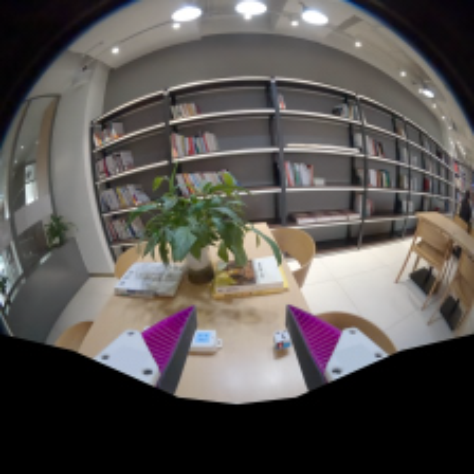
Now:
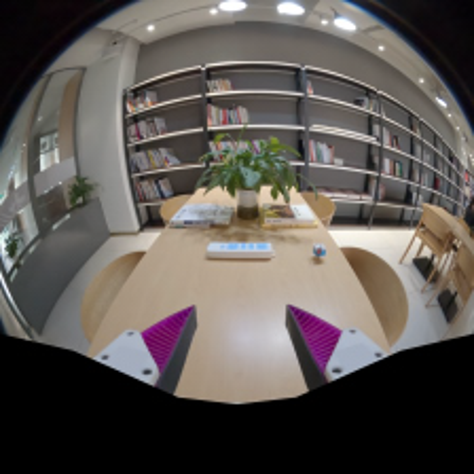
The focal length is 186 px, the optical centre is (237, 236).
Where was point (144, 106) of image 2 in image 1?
[110, 140]
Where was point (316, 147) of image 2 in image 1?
[293, 168]
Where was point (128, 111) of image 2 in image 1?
[95, 145]
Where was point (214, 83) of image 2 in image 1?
[178, 108]
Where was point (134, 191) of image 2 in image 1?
[106, 231]
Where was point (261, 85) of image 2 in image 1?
[229, 106]
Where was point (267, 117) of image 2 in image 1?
[238, 141]
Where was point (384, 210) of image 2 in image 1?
[373, 226]
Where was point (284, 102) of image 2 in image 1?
[256, 122]
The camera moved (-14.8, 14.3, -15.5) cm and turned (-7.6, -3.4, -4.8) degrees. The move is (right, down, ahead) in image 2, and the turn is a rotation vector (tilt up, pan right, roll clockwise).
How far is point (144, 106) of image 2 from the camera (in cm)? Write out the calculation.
In image 1: (110, 140)
Lens distortion: too large to triangulate
Estimated depth: about 161.2 cm
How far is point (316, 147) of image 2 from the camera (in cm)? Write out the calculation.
In image 1: (293, 168)
Lens distortion: too large to triangulate
Estimated depth: about 183.8 cm
